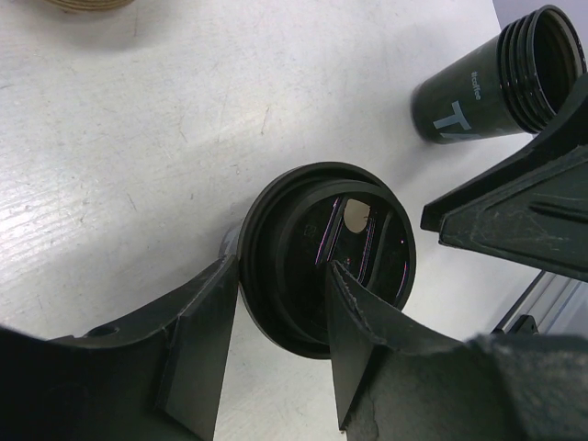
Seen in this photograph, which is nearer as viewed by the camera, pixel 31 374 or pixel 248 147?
pixel 31 374

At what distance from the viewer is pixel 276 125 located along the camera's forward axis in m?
0.27

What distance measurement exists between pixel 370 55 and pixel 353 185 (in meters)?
0.22

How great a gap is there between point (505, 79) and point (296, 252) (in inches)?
8.74

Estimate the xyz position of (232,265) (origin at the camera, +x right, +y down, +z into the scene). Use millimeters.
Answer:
(-22, 16, 137)

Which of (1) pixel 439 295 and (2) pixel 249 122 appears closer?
(2) pixel 249 122

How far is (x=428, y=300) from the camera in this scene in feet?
1.13

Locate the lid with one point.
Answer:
(326, 257)

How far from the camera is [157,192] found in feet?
0.72

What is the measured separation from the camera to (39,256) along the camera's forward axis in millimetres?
186

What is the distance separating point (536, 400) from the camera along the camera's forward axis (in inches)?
1.17

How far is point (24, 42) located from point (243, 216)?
0.499ft

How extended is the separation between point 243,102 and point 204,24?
0.06 m

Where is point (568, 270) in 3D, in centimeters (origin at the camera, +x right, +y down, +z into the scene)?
(10.6, 1.8, 13.7)

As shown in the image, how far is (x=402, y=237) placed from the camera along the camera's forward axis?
16.3 cm

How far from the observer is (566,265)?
5.48 inches

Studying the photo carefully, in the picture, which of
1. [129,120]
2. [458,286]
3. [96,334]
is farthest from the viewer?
[458,286]

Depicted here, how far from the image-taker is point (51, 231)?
189mm
